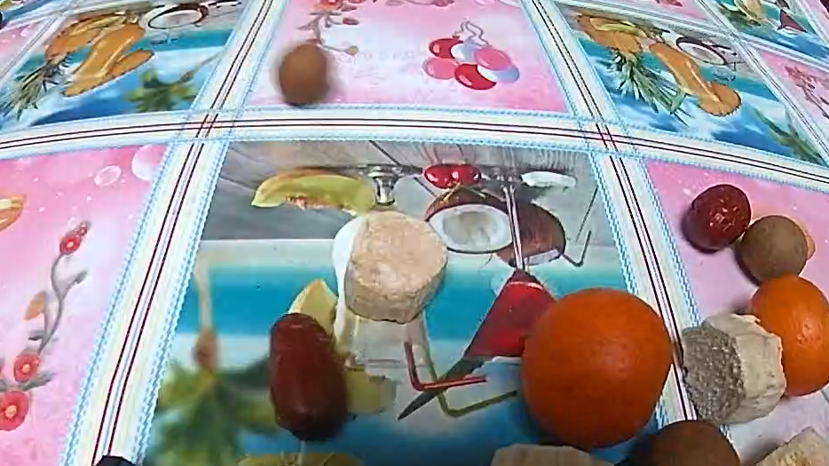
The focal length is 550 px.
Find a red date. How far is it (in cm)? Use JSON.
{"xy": [306, 389], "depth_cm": 11.1}
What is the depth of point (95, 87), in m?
0.206
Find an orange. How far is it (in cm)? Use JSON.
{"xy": [597, 356], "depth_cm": 9.8}
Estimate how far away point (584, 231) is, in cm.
15.4
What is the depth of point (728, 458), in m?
0.094
